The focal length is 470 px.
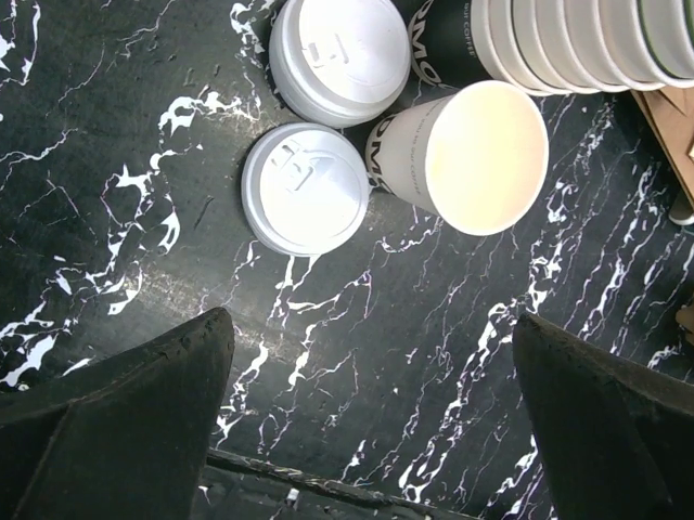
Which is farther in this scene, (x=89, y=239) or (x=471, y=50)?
(x=89, y=239)

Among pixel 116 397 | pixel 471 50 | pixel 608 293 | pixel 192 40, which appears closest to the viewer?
pixel 116 397

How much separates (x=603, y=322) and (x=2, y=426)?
0.563 meters

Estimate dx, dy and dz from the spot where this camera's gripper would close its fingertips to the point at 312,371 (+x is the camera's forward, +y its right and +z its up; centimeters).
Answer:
(23.3, -3.5, -7.1)

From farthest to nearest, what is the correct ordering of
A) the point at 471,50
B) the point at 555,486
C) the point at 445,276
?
the point at 445,276
the point at 471,50
the point at 555,486

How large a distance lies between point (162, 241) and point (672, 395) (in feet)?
0.987

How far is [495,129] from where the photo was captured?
261 millimetres

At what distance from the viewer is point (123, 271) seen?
312mm

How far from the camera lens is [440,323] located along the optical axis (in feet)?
1.381

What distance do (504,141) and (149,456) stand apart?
0.240 m

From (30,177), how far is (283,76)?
0.521ft

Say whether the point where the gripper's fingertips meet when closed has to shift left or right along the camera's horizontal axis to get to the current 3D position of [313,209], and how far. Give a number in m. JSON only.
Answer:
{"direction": "left", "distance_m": 0.030}

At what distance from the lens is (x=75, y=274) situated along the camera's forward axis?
0.990 feet

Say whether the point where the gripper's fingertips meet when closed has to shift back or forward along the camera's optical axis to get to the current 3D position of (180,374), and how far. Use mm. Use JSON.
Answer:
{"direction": "back", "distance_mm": 36}

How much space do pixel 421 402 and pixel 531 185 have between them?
0.784 ft

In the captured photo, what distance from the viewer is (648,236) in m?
0.508

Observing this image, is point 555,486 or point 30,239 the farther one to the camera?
point 30,239

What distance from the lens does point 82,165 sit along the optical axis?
29.0cm

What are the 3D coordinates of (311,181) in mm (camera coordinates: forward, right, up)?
(319, -23, 53)

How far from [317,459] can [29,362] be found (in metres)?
0.227

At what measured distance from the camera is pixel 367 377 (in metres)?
0.404

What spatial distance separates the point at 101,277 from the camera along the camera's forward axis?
30.8 centimetres

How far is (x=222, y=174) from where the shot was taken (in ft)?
1.053

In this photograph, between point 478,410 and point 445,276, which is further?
point 478,410

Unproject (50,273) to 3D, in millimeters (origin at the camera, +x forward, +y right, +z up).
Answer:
(297, -181, -8)

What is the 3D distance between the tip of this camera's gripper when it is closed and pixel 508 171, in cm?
16.8

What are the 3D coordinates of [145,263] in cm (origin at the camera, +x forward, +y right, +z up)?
(31.6, -13.1, -0.3)
